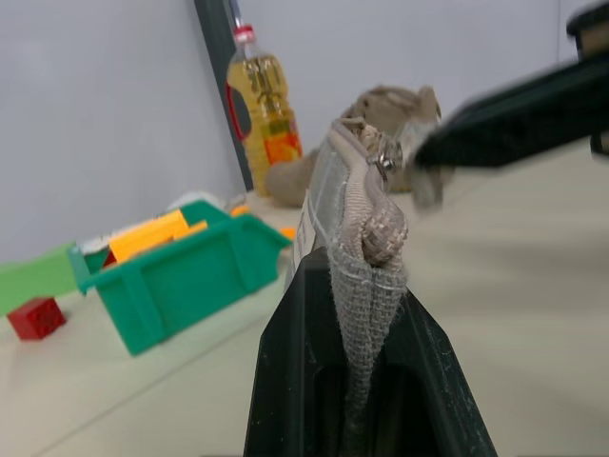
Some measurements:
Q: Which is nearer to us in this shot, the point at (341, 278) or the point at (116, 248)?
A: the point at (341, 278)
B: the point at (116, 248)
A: A
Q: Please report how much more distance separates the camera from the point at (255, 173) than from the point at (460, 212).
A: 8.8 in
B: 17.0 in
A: A
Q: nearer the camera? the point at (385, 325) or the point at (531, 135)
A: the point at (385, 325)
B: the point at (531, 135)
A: A
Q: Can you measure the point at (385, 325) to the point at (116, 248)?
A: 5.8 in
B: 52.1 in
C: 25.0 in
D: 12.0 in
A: D
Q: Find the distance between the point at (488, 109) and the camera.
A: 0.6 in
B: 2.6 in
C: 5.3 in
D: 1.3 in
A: C
